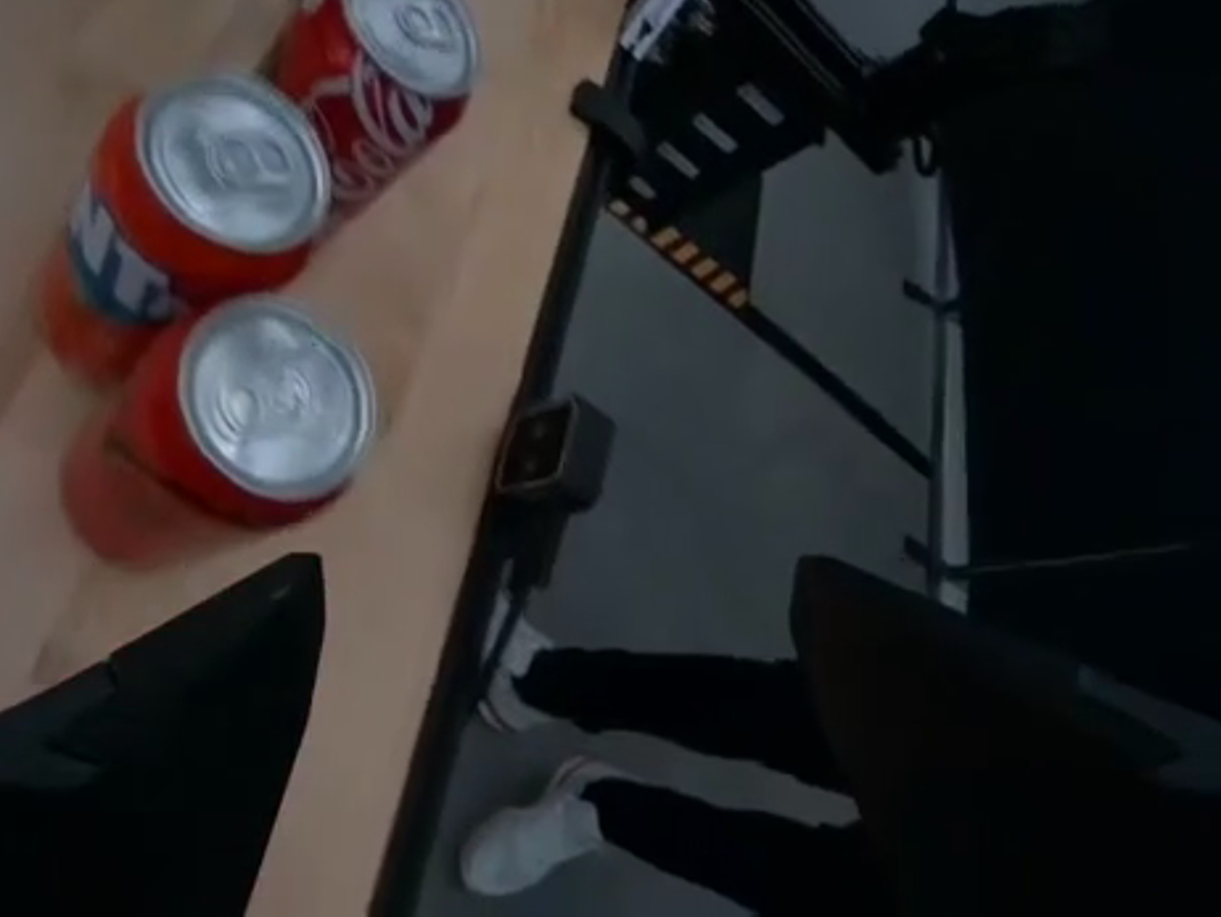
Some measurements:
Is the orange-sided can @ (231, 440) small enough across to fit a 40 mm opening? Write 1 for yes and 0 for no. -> 0
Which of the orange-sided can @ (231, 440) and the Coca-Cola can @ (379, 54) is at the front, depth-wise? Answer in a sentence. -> Of the orange-sided can @ (231, 440) and the Coca-Cola can @ (379, 54), nearest the camera position is the orange-sided can.
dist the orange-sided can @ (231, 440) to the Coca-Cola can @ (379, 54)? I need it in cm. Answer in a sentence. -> distance from the orange-sided can @ (231, 440) to the Coca-Cola can @ (379, 54) is roughly 13.8 cm
